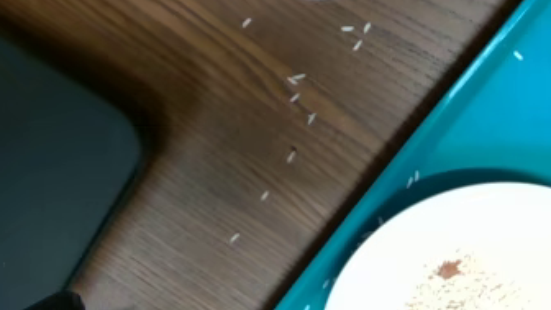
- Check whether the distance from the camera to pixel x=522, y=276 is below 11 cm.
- No.
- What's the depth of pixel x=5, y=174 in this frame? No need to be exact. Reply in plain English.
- The z-distance from the camera to pixel x=5, y=174 is 30 cm.
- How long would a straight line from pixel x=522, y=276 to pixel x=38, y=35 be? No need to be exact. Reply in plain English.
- The distance of pixel x=522, y=276 from pixel x=38, y=35 is about 28 cm.
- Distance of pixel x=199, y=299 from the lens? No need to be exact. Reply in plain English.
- From the lens, pixel x=199, y=299 is about 31 cm away.
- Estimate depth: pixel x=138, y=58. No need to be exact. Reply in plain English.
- Pixel x=138, y=58 sits 28 cm from the camera.
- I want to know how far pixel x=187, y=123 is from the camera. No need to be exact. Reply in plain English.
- The range from the camera to pixel x=187, y=123 is 29 cm.
